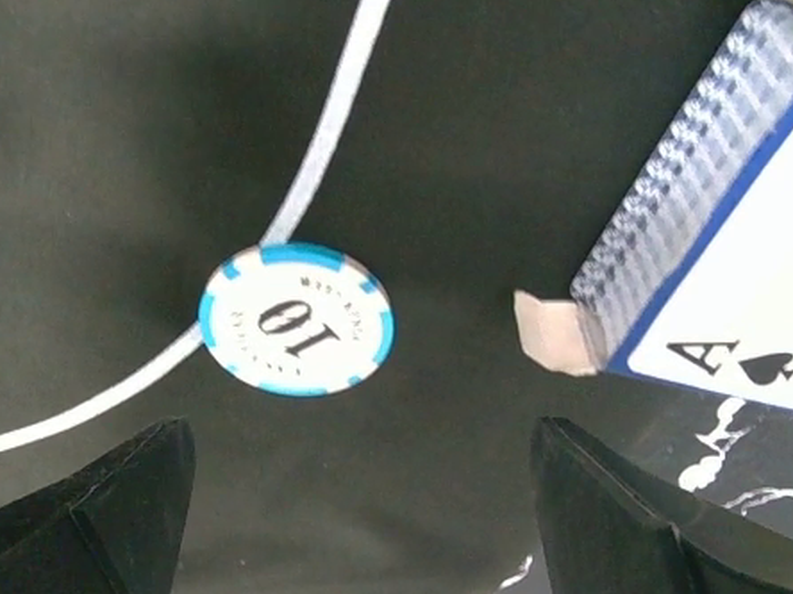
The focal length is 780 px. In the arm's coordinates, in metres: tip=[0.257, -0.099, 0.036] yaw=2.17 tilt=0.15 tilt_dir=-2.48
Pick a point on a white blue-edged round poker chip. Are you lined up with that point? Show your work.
White blue-edged round poker chip: pixel (299, 321)
Spot straight below the gripper: (361, 351)
Offset right in the picture ~ -0.014 m
Offset up in the picture ~ 0.008 m
Picture right, in the arm's axes = (cos(yaw), sin(yaw)) = (cos(2.17), sin(2.17)) = (-0.564, 0.826)
Picture up, in the arm's axes = (-sin(yaw), cos(yaw)) = (-0.826, -0.564)
Move = offset right * picture right + offset up * picture up = -0.014 * (-0.564, 0.826) + 0.008 * (-0.826, -0.564) = (0.001, -0.016) m
Goal = tip + move = (0.257, -0.099) + (0.001, -0.016) = (0.258, -0.115) m
Length of the move = sqrt(0.001**2 + (-0.016)**2) = 0.016 m
Lined up (within 0.02 m)? 0.016 < 0.02, so yes
